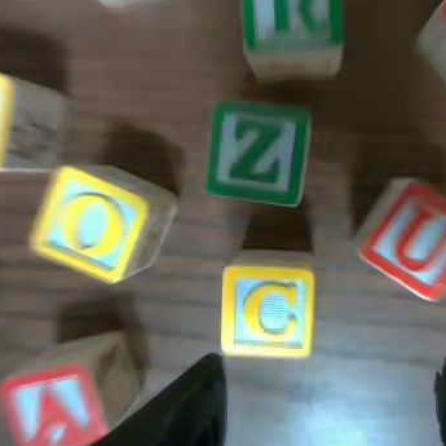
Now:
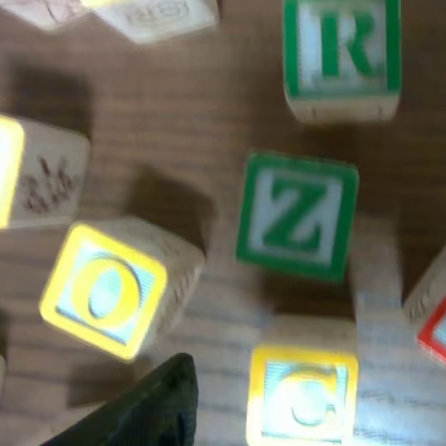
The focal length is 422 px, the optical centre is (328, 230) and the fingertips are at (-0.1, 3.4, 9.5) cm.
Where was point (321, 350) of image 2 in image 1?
[283, 267]
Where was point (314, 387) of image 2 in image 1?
[277, 299]
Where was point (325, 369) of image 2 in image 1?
[286, 283]
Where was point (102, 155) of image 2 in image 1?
[79, 111]
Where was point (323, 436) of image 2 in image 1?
[287, 341]
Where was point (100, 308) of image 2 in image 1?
[87, 238]
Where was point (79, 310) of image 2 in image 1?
[68, 241]
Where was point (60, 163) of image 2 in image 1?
[41, 116]
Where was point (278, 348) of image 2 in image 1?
[245, 267]
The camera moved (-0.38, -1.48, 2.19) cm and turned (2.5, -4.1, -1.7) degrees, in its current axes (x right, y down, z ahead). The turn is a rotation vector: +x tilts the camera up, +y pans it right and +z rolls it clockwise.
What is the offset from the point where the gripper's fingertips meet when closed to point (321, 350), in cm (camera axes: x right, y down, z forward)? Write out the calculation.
Same point in image 1: (283, 267)
Lens distortion: small
Without the rotation = (283, 267) rotated by (-2.5, 4.1, 1.7) degrees = (312, 284)
Parallax in y = 284 − 350 = -66 px
Pixels from centre = 284 − 230 = 54 px
Depth = (focal length × move down − pixels from centre × move ahead) ÷ parallax = (422 × (-1.48) − 54 × 2.19) ÷ (-66) = (-624.56 − 118.26) ÷ (-66) = -742.82 ÷ (-66) = 11.3 cm
Right of the camera = (x − centre x) × depth ÷ focal length = (321 − 328) × 11.3 ÷ 422 = -0.2 cm
Down from the camera = (y − centre y) × depth ÷ focal length = (350 − 230) × 11.3 ÷ 422 = 3.2 cm
Offset = (right, down, depth) − fingertips = (-0.2, 3.2, 11.3) − (-0.1, 3.4, 9.5) = (-0.1, -0.2, 1.8) cm
If I closed now, would that point be between the fingertips? no
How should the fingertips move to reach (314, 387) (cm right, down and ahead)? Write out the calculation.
Same point in image 1: (277, 299)
Lens distortion: small
Without the rotation = (277, 299) rotated by (-2.5, 4.1, 1.7) degrees = (305, 316)
Parallax in y = 316 − 387 = -71 px
Pixels from centre = 316 − 230 = 86 px
Depth = (focal length × move down − pixels from centre × move ahead) ÷ parallax = (422 × (-1.48) − 86 × 2.19) ÷ (-71) = (-624.56 − 188.34) ÷ (-71) = -812.9 ÷ (-71) = 11.4 cm
Right of the camera = (x − centre x) × depth ÷ focal length = (314 − 328) × 11.4 ÷ 422 = -0.4 cm
Down from the camera = (y − centre y) × depth ÷ focal length = (387 − 230) × 11.4 ÷ 422 = 4.2 cm
Offset = (right, down, depth) − fingertips = (-0.4, 4.2, 11.4) − (-0.1, 3.4, 9.5) = (-0.3, 0.8, 1.9) cm
If I closed now, would that point be between the fingertips? maybe
